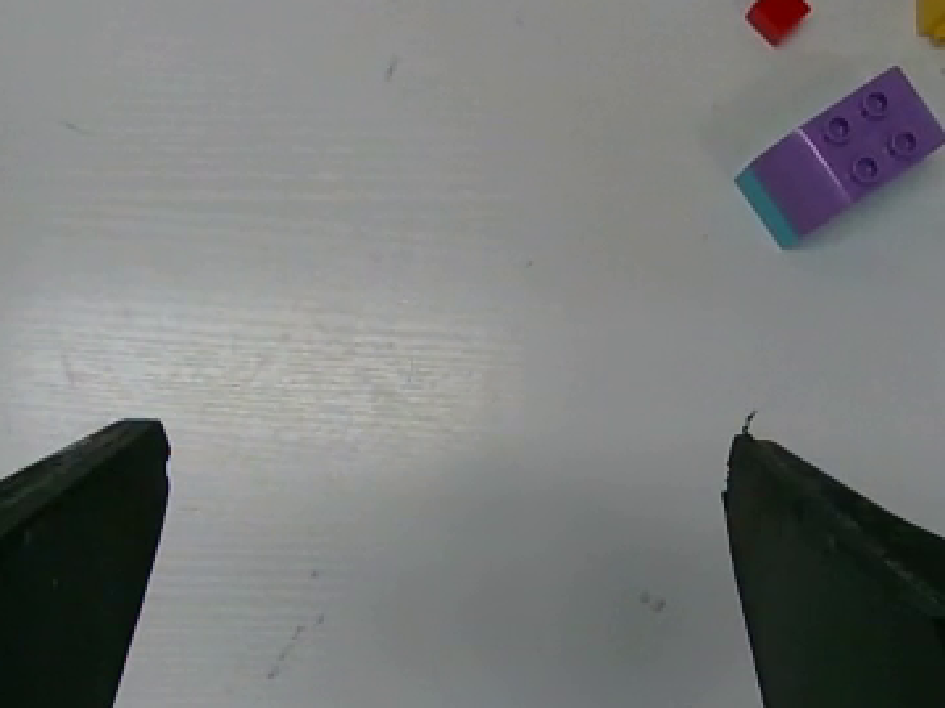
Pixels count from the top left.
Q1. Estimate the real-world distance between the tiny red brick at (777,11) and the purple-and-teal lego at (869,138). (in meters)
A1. ~0.065 meters

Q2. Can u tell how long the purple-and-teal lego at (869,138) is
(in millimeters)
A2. ~64 millimeters

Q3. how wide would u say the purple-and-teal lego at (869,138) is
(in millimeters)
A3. ~31 millimeters

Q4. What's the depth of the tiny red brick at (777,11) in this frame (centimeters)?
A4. ~37.3 centimeters

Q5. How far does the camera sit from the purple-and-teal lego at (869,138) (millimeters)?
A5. ~340 millimeters

